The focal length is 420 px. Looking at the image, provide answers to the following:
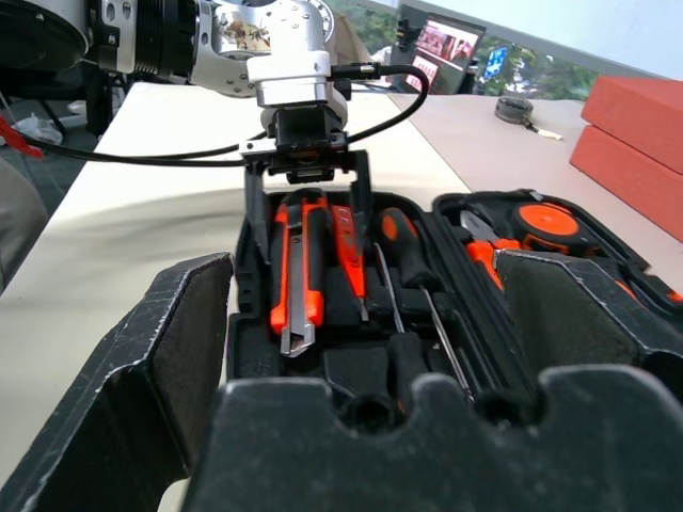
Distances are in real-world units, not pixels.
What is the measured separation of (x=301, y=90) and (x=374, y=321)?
14.2cm

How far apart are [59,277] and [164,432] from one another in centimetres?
27.5

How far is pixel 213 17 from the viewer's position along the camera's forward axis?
26.7 centimetres

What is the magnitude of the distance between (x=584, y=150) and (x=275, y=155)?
40.0 centimetres

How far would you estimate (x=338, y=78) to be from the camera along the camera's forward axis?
0.260 meters

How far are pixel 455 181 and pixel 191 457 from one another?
1.416ft

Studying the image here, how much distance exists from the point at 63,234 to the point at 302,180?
19.2cm

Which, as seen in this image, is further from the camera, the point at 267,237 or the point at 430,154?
the point at 430,154

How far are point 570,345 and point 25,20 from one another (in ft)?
0.959

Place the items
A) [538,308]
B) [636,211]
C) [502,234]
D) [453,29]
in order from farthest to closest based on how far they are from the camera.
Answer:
[453,29], [636,211], [502,234], [538,308]

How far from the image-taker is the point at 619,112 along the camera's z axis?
1.465ft

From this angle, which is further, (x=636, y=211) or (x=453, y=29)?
(x=453, y=29)

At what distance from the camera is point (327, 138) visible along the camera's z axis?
0.266 meters

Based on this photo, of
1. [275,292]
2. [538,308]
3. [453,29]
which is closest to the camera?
[538,308]

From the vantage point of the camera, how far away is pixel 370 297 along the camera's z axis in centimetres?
25.0

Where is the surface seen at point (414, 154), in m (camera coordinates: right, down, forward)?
(0.091, -0.121, 0.500)

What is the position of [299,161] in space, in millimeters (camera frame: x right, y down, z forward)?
(-27, -64, 285)

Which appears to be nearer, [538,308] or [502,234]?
[538,308]

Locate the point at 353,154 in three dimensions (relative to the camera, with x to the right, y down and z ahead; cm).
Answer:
(1.0, -6.9, 28.4)

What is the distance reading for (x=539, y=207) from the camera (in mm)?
338

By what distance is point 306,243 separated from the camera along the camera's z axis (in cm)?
26.5

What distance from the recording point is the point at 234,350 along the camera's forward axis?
0.718ft

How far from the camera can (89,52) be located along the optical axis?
10.12 inches
